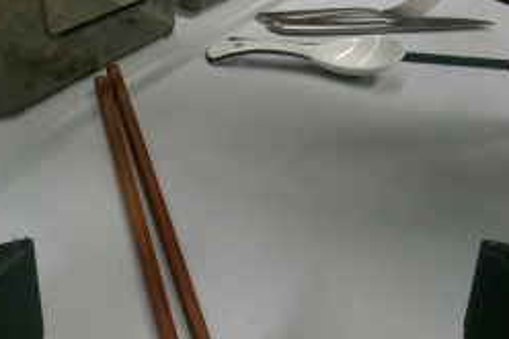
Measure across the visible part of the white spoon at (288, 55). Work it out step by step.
Physical size ≈ 13.4 cm
Endpoints: (206, 55), (403, 55)
Size in pixels = 403 - 206 = 197 px
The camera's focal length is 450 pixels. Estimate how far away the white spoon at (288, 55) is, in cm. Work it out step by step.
Distance from the camera = focal length · physical size / size in pixels = 450 · 13.4 / 197 = 30.6 cm
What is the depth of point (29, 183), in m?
0.20
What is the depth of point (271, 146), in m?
0.24
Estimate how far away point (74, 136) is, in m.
0.22
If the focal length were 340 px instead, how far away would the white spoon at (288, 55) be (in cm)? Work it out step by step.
Distance from the camera = focal length · physical size / size in pixels = 340 · 13.4 / 197 = 23.1 cm
